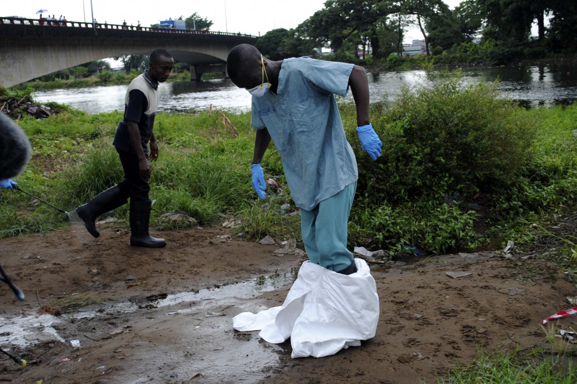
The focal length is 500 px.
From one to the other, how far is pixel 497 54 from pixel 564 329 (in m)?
31.4

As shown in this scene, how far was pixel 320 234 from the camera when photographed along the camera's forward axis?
2613mm

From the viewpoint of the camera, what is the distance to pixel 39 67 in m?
18.3

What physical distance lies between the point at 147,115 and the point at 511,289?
3.18m

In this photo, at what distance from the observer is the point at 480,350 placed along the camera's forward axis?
2.52 m

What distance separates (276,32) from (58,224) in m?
41.1

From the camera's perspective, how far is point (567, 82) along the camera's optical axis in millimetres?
18359

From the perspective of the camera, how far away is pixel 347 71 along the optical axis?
2615 millimetres

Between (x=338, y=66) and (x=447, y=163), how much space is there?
3081 millimetres

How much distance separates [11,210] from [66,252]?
4.41 feet

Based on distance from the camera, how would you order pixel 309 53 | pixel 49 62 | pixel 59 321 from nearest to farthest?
1. pixel 59 321
2. pixel 49 62
3. pixel 309 53

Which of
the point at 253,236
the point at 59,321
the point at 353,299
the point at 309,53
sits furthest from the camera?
the point at 309,53

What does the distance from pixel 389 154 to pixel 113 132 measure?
6892 mm

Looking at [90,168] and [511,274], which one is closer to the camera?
[511,274]

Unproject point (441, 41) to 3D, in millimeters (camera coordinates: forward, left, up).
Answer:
(43938, -13479, 13240)

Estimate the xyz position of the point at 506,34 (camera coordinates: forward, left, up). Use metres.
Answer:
(33.38, -14.56, 10.52)

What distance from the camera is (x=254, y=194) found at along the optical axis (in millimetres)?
5984

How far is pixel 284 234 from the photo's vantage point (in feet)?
16.8

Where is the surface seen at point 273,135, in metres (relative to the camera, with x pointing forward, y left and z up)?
(2.84, 0.08, 0.32)

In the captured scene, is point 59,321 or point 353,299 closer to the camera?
point 353,299

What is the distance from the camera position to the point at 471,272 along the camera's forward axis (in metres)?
3.69

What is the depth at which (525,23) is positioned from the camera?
32.2 meters

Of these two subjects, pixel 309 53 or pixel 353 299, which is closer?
pixel 353 299
